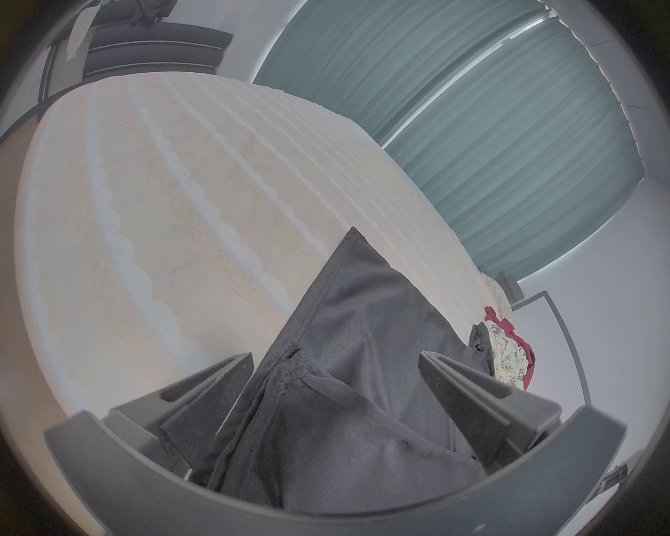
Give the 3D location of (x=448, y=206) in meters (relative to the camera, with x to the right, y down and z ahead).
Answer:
(0.955, -0.514, 1.324)

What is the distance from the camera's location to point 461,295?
496 millimetres

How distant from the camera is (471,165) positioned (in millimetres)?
1068

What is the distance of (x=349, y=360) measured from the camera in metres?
0.146

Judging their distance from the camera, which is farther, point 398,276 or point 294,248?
point 398,276

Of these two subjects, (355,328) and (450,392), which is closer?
(450,392)

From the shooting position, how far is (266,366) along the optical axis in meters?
0.107

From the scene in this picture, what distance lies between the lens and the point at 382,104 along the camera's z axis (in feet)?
3.613

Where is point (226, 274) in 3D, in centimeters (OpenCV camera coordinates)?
(-7.9, 0.5, 12.2)

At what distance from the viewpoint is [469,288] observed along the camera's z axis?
0.625m

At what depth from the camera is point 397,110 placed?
1083 millimetres

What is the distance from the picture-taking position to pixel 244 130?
227mm

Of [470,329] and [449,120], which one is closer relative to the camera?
[470,329]

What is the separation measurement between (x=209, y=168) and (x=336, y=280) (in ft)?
0.594

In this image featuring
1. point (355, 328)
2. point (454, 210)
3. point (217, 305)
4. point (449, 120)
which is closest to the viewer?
point (217, 305)

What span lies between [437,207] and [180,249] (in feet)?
5.515

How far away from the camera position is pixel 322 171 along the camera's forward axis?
0.306m

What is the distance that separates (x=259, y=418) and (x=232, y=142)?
298mm

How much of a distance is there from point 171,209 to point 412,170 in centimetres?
160.1

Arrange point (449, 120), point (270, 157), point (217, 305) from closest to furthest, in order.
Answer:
point (217, 305), point (270, 157), point (449, 120)

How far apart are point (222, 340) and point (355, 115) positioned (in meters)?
1.759

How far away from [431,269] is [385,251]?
0.192m

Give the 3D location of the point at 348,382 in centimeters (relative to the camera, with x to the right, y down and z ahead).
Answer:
(1.1, 9.4, 13.3)
